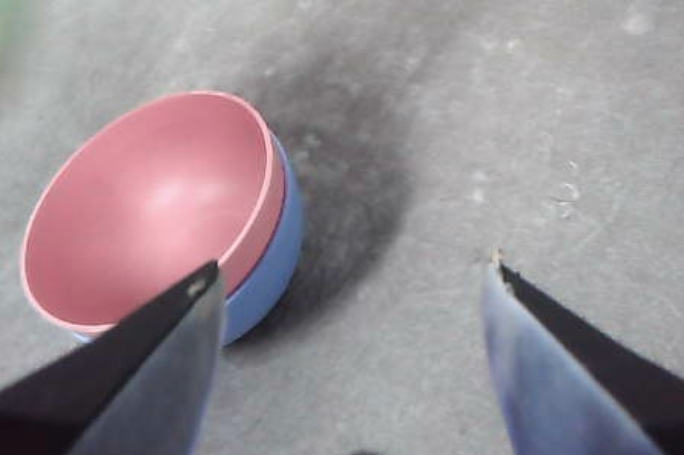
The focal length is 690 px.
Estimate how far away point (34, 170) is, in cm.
55.9
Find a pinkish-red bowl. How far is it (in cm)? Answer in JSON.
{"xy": [151, 210], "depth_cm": 43.9}
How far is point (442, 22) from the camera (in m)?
0.497
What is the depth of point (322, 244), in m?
0.425
